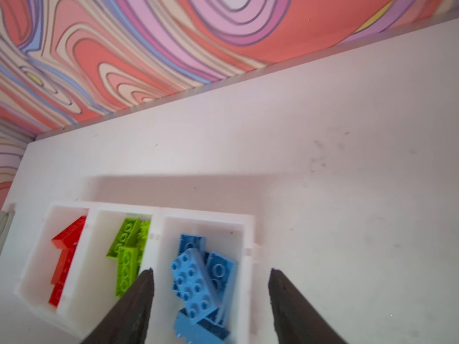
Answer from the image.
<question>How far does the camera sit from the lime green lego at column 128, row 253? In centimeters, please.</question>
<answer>I'd estimate 28.2 cm.</answer>
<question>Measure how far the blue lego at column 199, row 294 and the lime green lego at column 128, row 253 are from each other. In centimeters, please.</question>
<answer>~13.3 cm</answer>
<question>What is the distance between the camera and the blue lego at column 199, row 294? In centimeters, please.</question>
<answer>About 20.4 cm.</answer>
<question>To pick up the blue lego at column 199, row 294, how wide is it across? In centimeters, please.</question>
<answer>Maybe 3.7 cm.</answer>
